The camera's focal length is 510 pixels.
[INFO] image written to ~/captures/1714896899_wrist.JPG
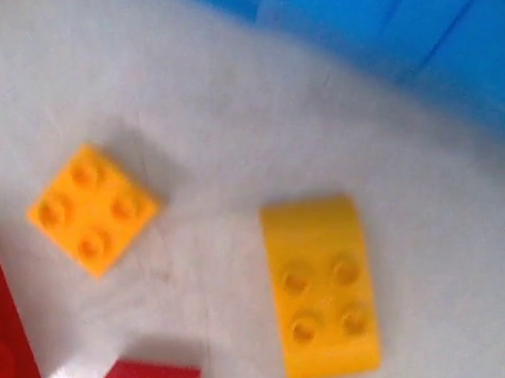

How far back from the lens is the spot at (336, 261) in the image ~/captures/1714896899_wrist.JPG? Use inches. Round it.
6

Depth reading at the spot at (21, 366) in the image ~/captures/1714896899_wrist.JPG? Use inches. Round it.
7

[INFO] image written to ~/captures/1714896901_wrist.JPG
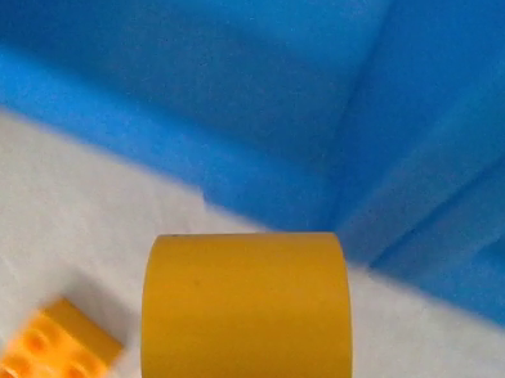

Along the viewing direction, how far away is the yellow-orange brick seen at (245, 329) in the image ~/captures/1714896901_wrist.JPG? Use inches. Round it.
3

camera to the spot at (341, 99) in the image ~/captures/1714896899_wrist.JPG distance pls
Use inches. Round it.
7

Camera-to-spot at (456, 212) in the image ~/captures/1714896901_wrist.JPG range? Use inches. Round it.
3

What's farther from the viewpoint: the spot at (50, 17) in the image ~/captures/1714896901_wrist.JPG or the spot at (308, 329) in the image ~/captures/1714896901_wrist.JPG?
spot at (50, 17) in the image ~/captures/1714896901_wrist.JPG

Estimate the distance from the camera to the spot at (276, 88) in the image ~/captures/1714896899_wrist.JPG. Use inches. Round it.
7

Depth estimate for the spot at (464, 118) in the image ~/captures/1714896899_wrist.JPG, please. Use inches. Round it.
7

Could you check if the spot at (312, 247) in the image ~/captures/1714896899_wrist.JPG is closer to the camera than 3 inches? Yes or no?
No.

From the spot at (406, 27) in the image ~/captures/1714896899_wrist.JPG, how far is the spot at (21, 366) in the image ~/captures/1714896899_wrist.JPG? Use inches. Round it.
6

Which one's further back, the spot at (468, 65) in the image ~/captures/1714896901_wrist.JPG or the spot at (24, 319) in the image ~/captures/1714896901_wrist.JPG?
spot at (24, 319) in the image ~/captures/1714896901_wrist.JPG

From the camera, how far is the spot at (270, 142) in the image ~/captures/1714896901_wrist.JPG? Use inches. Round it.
7

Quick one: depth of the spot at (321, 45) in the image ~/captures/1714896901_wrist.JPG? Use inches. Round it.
7

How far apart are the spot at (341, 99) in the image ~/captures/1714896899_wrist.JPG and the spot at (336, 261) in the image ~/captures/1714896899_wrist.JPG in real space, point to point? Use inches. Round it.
2

